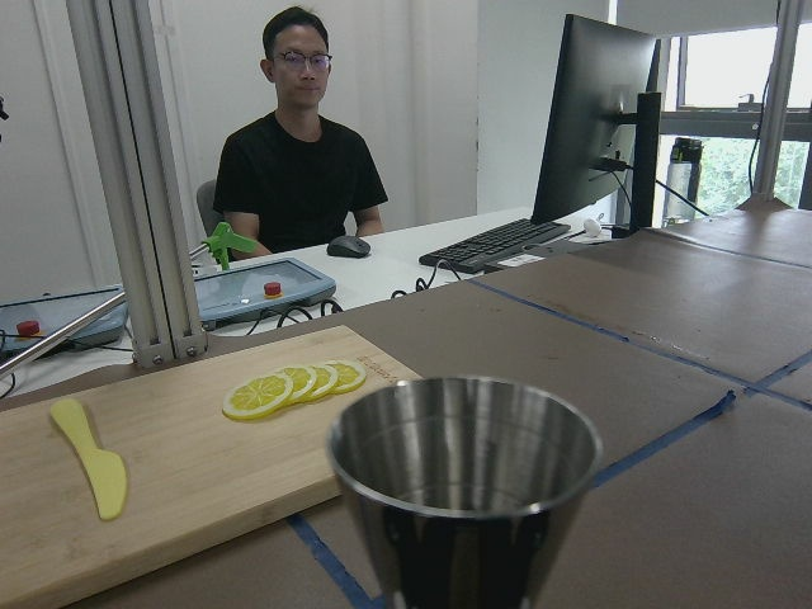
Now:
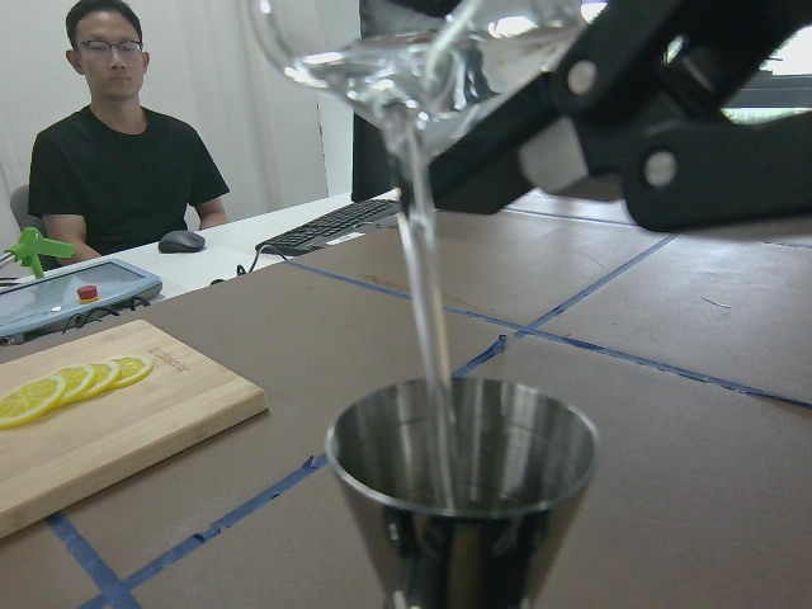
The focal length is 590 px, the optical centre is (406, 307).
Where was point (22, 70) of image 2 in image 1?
[213, 76]
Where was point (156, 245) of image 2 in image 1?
[325, 248]
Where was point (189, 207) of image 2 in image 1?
[349, 213]
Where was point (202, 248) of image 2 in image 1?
[367, 254]
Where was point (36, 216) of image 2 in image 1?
[219, 212]
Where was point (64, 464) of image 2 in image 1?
[302, 466]
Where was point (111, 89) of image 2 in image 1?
[299, 98]
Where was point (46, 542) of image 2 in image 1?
[291, 543]
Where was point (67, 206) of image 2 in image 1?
[246, 205]
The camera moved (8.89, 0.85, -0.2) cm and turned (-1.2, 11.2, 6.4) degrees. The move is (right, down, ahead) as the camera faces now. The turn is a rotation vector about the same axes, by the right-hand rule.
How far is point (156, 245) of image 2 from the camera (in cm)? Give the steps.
In image 1: (325, 248)
Lens distortion: small
With the camera's turn undone = (325, 248) rotated by (1.2, -11.2, -6.4) degrees = (195, 249)
Shift in x = 195 - 156 = 39 px
Pixels from centre = 195 - 406 = -211 px
Depth = (focal length · move right - pixels from centre · move ahead) / shift = (590 · 8.89 - (-211) · (-0.2)) / 39 = (5245.1 - 42.2) / 39 = 5202.9 / 39 = 133.4 cm
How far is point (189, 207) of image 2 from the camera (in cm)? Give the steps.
In image 1: (349, 213)
Lens distortion: small
With the camera's turn undone = (349, 213) rotated by (1.2, -11.2, -6.4) degrees = (217, 210)
Shift in x = 217 - 189 = 28 px
Pixels from centre = 217 - 406 = -189 px
Depth = (focal length · move right - pixels from centre · move ahead) / shift = (590 · 8.89 - (-189) · (-0.2)) / 28 = (5245.1 - 37.8) / 28 = 5207.3 / 28 = 186.0 cm
